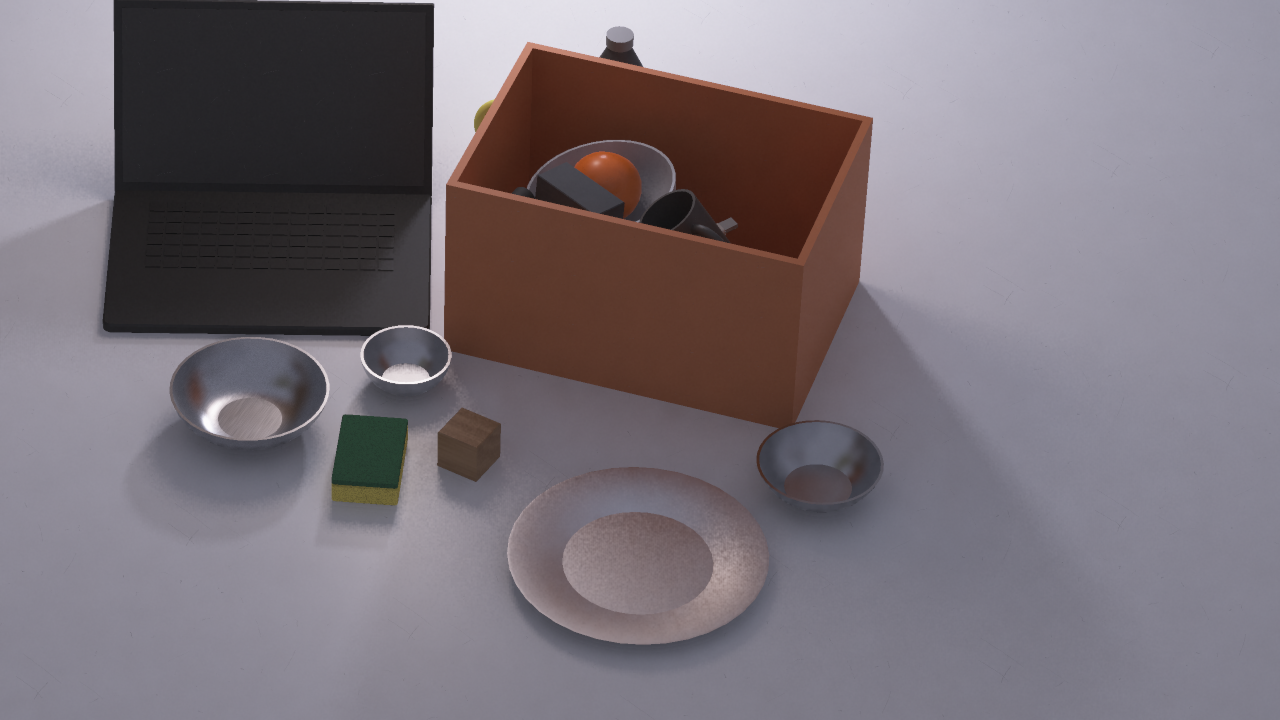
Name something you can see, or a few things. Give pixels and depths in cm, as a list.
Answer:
- plate [638, 555]: 493.8 cm
- bowl [819, 465]: 505.2 cm

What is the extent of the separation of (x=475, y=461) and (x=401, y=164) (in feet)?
1.56

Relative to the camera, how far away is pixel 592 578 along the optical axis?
4.91 m

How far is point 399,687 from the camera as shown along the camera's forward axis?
4.79 metres

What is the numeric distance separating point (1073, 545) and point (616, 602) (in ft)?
1.55

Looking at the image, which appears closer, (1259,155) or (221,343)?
(221,343)

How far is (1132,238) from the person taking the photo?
5361 millimetres

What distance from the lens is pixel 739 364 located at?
506.3 centimetres

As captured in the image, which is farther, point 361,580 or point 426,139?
point 426,139

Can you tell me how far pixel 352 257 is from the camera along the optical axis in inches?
207.35

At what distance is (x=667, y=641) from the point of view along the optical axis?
4.83 metres

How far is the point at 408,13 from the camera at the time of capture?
530.0cm

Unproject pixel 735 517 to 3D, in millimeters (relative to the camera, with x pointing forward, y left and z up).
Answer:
(4973, -96, -159)

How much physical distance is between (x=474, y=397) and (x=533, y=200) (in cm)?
23.3

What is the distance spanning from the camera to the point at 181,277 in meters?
5.23

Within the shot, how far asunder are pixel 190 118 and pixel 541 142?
0.38 metres

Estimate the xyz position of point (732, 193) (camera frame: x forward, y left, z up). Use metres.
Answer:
(5.256, -0.098, 0.177)

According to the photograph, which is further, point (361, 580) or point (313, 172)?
point (313, 172)
